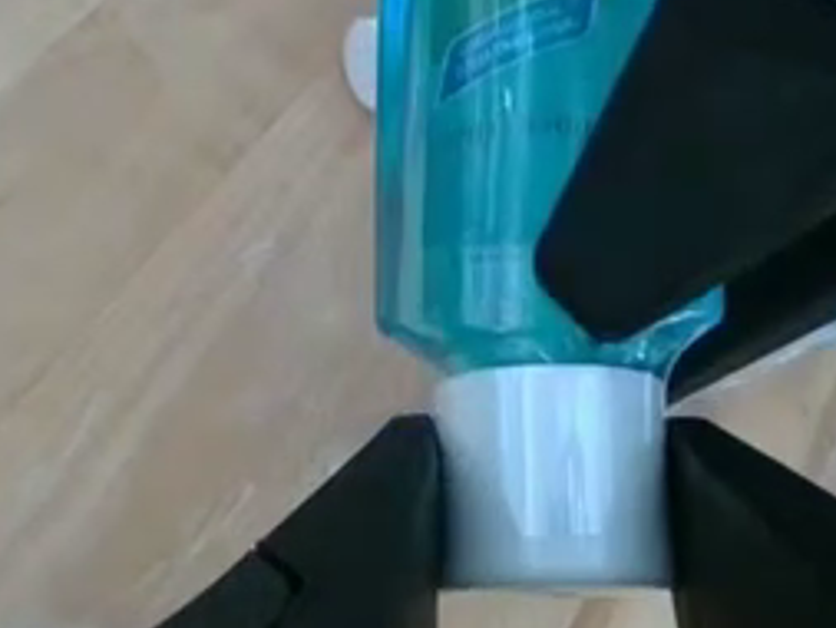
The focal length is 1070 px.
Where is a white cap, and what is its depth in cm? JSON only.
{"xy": [556, 523], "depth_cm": 9.4}
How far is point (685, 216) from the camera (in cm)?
9.2
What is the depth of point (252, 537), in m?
0.23
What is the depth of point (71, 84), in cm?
23.6
